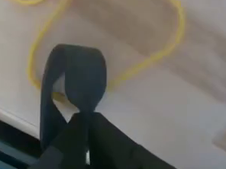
the spot at (155, 42) distance from lens: 11.3 centimeters
the spot at (155, 42)–the spot at (3, 118) distance: 8.3 centimeters
the spot at (98, 98) camera range: 11.7 centimeters
camera-to-spot at (85, 65) distance: 11.0 centimeters
the spot at (119, 157) observed depth: 6.8 centimeters
sensor-to-spot at (121, 87) distance: 12.1 centimeters
the spot at (3, 118) depth estimate: 12.1 centimeters
